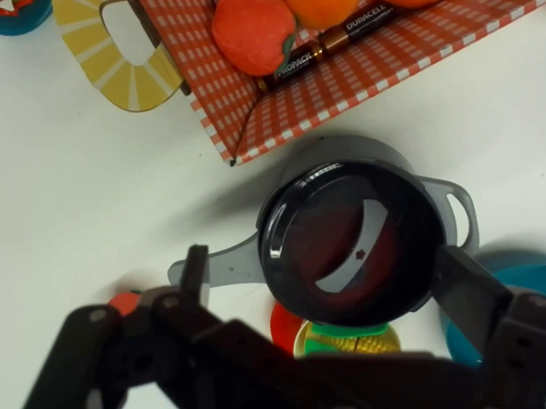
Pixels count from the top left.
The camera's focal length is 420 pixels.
Operator: Does the lid seen at (351, 236) stretch wider than 0.04 metres?
Robot: yes
